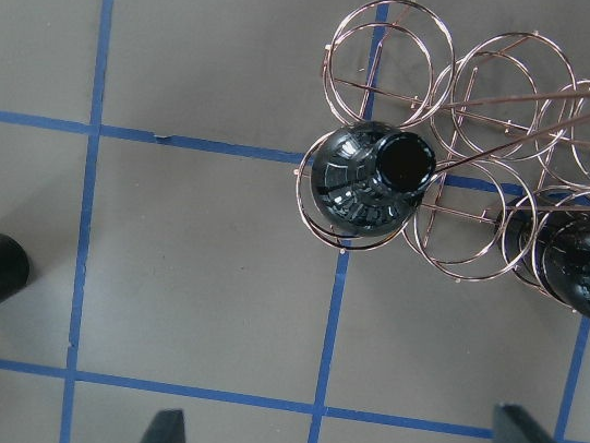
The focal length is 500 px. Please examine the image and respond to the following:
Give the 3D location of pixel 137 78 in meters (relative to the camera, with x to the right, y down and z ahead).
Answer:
(-0.142, -0.130, 0.459)

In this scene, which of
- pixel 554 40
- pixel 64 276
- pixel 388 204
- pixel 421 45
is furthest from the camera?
pixel 64 276

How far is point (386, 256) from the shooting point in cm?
47.1

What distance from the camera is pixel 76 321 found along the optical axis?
0.487m

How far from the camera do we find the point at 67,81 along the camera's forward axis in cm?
46.1

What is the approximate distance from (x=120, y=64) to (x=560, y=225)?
0.388 meters

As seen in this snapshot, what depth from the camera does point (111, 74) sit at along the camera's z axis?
0.460 m

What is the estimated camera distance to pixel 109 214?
18.68 inches

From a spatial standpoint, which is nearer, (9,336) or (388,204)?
(388,204)

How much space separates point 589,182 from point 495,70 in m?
0.136

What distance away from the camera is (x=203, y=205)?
471 mm

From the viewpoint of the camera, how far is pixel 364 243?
47.0 cm

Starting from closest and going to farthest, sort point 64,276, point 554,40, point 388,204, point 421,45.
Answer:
point 388,204
point 421,45
point 554,40
point 64,276

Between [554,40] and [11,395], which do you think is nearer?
[554,40]

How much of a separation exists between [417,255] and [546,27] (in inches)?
9.18

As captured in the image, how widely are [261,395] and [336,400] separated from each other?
74 mm

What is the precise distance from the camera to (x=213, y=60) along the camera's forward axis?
456 mm

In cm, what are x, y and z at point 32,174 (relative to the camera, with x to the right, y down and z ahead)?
(-24.5, -4.4, 47.2)

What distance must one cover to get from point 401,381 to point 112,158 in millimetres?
346

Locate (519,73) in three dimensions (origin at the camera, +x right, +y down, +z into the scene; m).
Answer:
(0.201, -0.132, 0.450)

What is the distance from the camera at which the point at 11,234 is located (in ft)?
1.573

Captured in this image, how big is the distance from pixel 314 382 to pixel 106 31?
0.379 m

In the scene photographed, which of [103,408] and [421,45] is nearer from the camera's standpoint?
[421,45]
